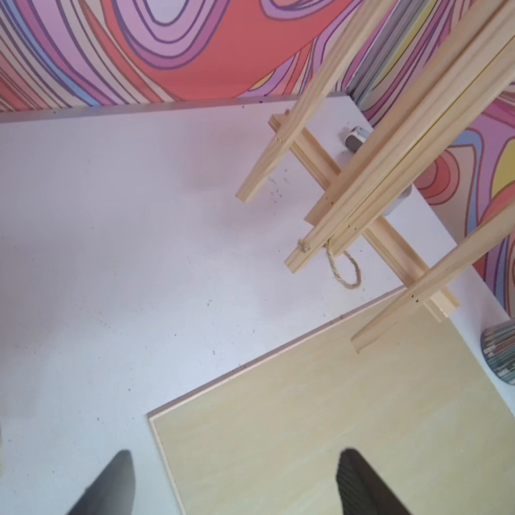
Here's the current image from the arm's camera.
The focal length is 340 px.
**Question:** Need the vertical delta between the gripper's pointing axis and the wooden strip at column 301, row 115 in gripper coordinates. Reply in plain English.
**Answer:** About 7.0 centimeters up.

**Question:** What's the depth of the board at column 253, row 437 in this frame? Reply in plain English.
**Answer:** 35.7 centimeters, roughly.

**Question:** Is the board at column 253, row 437 to the gripper's left or to its right? Reply in plain English.
**Answer:** It's right for the board at column 253, row 437.

**Question:** lateral offset of the wooden strip at column 301, row 115 from the gripper fingers? Reply in plain English.
**Answer:** Probably 5.5 centimeters to the right.

**Question:** How far does the hand need to go straight ahead to be even with the wooden strip at column 301, row 115? Reply in plain English.
**Answer:** It's 25.3 centimeters.

